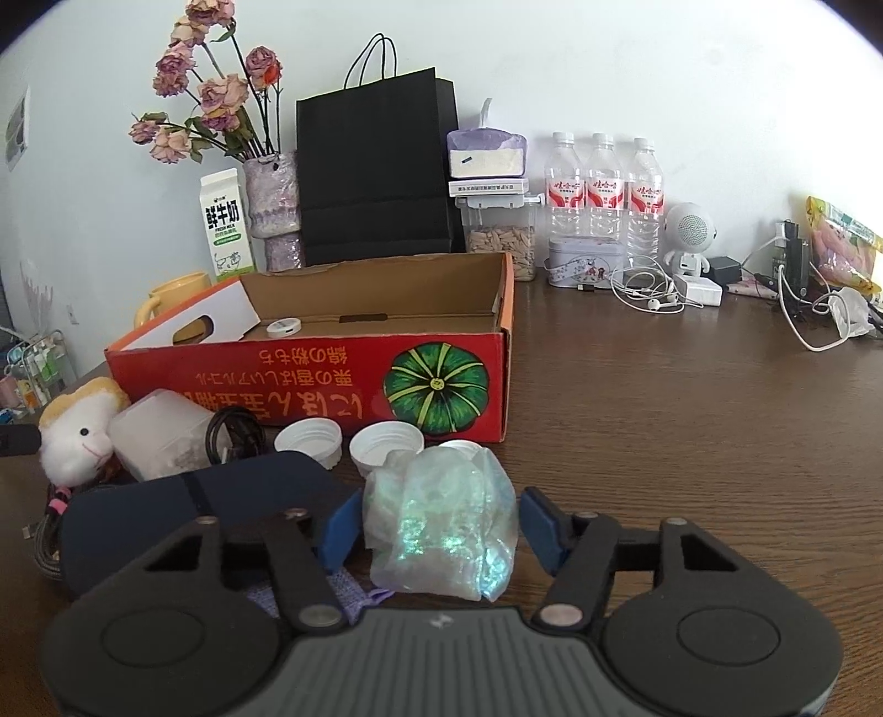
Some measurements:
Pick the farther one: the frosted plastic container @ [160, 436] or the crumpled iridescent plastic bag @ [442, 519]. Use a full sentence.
Comparing how far the frosted plastic container @ [160, 436] and the crumpled iridescent plastic bag @ [442, 519] are from the camera, the farther is the frosted plastic container.
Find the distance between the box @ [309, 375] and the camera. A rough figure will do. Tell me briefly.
The box @ [309, 375] lies at roughly 23 centimeters from the camera.
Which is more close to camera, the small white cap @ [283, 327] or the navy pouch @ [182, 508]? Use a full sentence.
Weighing the small white cap @ [283, 327] against the navy pouch @ [182, 508] for camera distance, the nearer is the navy pouch.
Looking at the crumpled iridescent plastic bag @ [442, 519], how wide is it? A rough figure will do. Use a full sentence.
The crumpled iridescent plastic bag @ [442, 519] is approximately 5 centimeters in width.
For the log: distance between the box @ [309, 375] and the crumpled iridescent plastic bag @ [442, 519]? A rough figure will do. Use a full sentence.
Between the box @ [309, 375] and the crumpled iridescent plastic bag @ [442, 519], the distance is 15 centimeters.
